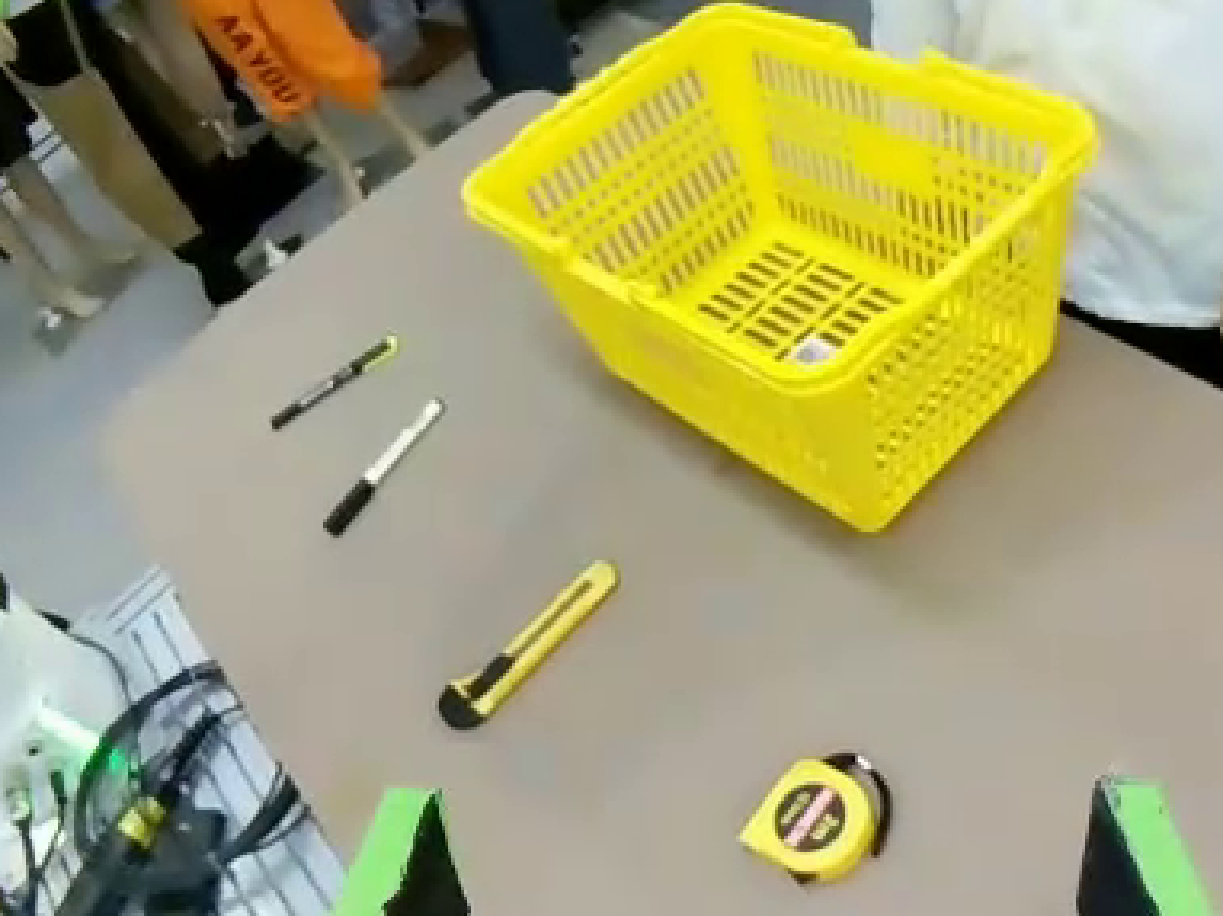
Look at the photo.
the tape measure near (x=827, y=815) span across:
65 mm
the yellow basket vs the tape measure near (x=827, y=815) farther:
The yellow basket
